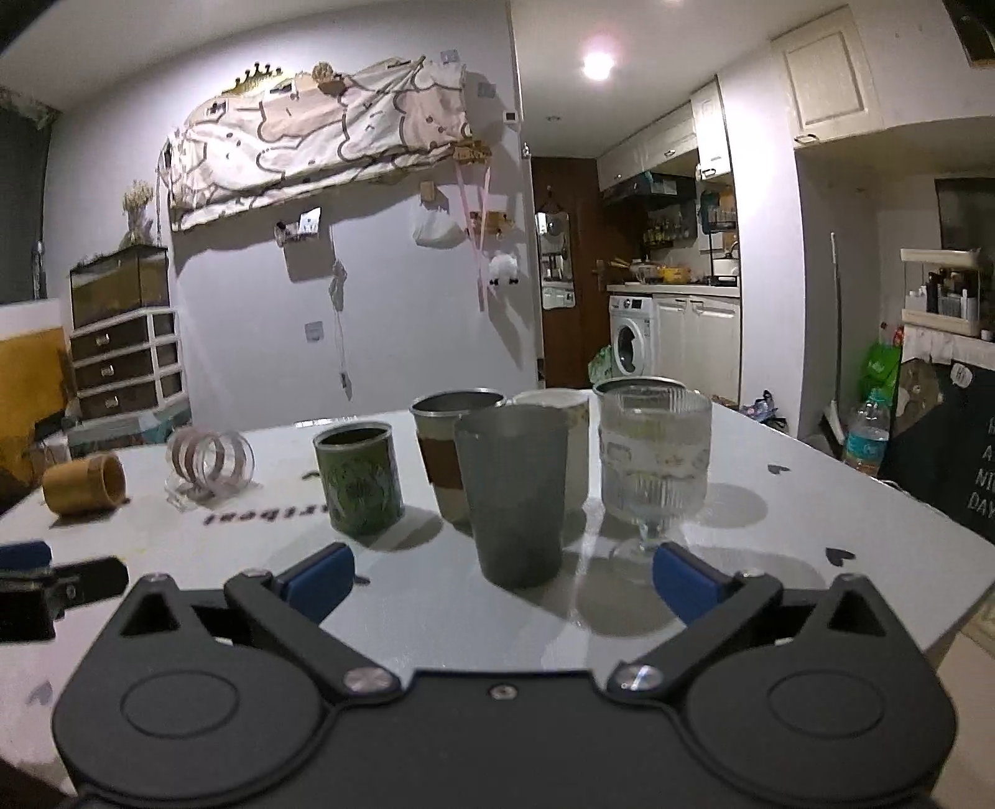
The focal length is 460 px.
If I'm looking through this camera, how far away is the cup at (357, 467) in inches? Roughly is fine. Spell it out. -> Fifteen inches.
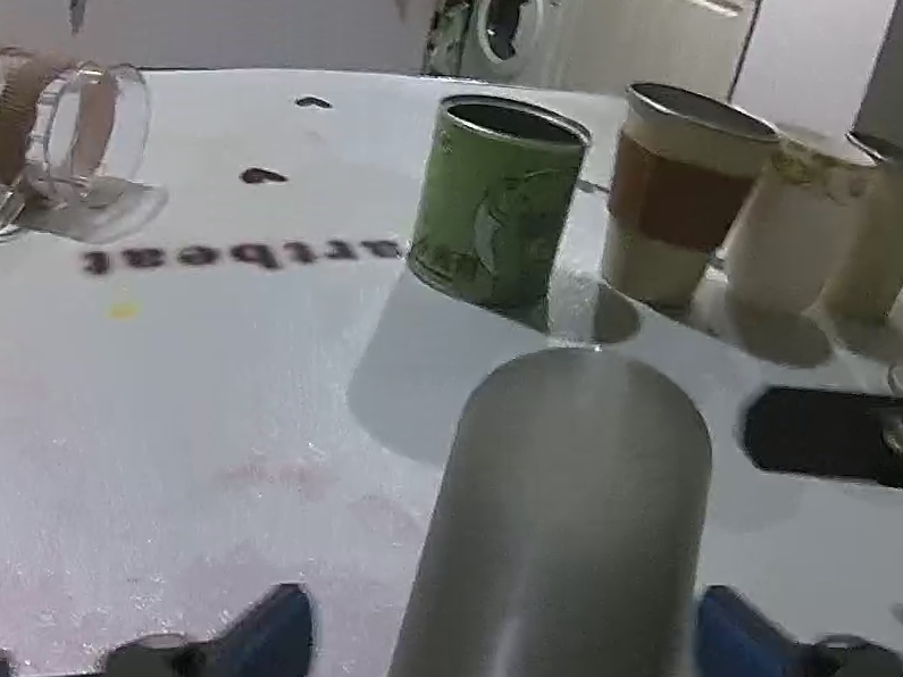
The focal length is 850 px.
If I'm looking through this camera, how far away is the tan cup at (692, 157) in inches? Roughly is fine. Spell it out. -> Fifteen inches.
